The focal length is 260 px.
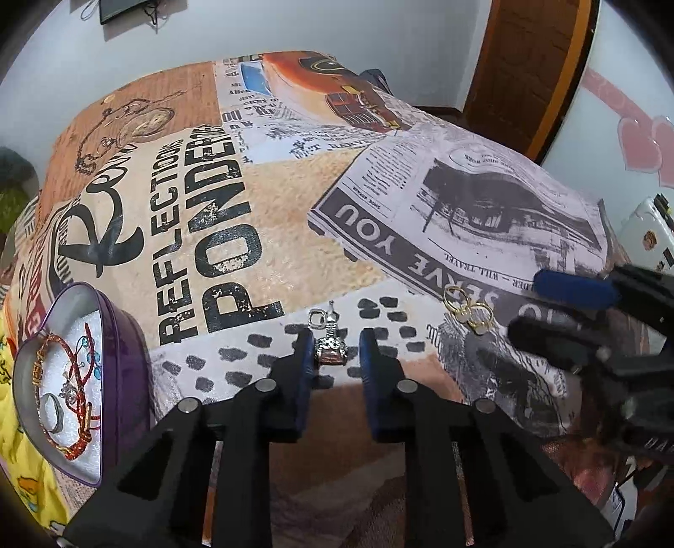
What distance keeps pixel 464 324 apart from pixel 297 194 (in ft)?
0.438

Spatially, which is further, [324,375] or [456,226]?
[456,226]

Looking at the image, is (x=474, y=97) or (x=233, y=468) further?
(x=474, y=97)

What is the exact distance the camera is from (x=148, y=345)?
4.10 inches

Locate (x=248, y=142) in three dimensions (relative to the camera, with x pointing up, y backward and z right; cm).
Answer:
(10.8, -18.8, -7.5)

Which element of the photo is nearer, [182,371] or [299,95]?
[182,371]

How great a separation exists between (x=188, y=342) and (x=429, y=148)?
25.0cm

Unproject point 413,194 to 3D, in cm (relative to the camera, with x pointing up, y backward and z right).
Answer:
(5.9, -18.6, 5.7)

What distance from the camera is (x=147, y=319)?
11.2 centimetres

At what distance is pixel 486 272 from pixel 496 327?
4.0 cm

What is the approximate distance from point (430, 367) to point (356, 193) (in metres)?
0.121

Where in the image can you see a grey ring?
(52, 411)

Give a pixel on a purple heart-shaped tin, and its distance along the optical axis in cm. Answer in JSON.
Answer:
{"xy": [122, 350], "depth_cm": 8.2}

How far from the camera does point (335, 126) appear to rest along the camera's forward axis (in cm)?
28.4

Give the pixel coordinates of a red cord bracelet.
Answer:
[80, 379]

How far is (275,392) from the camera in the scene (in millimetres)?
75

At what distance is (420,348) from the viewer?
0.129 m

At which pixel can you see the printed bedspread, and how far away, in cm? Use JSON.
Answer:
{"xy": [269, 219], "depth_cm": 15.0}

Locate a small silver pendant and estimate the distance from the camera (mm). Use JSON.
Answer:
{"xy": [331, 352], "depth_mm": 123}

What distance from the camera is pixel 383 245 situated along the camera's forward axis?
0.163 m

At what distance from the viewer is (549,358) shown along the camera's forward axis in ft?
0.247

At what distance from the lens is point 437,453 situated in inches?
1.94
